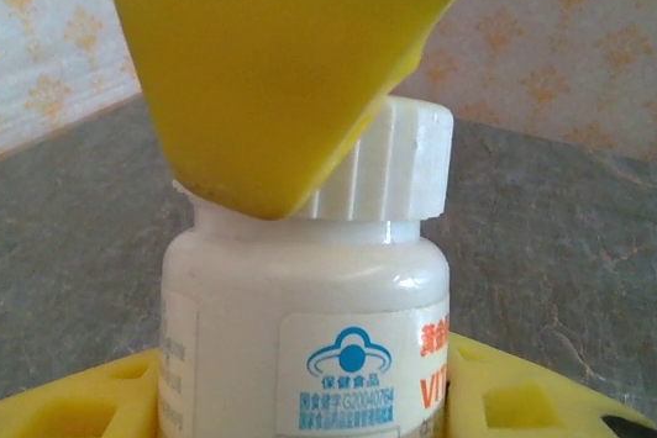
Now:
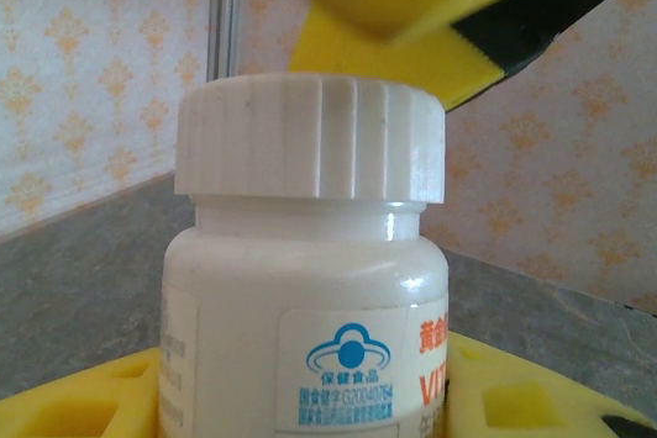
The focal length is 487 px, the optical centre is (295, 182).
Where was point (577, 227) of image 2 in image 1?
[632, 90]
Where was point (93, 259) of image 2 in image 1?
[119, 157]
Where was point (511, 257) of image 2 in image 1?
[557, 129]
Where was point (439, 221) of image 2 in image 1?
[477, 100]
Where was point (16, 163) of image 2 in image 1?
[29, 65]
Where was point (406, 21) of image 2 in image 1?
moved
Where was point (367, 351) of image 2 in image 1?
moved
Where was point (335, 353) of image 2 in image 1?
moved
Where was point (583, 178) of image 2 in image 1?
[642, 32]
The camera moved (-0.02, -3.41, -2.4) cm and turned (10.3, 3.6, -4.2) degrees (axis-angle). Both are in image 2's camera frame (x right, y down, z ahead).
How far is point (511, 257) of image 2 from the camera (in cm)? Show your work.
Match in image 1: (557, 129)
Lens distortion: small
With the camera's turn undone = (557, 129) rotated by (-10.3, -3.6, 4.2) degrees = (519, 235)
Shift in y = 235 - 257 = -22 px
Pixels from centre = 235 - 182 = 53 px
Depth = (focal length * move down - pixels from centre * move ahead) / shift = (487 * (-3.41) - 53 * (-2.4)) / (-22) = (-1660.67 - (-127.2)) / (-22) = -1533.47 / (-22) = 69.7 cm
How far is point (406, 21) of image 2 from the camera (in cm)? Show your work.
Match in image 1: it moved, so can't triangulate
Depth by eye: about 4.5 cm
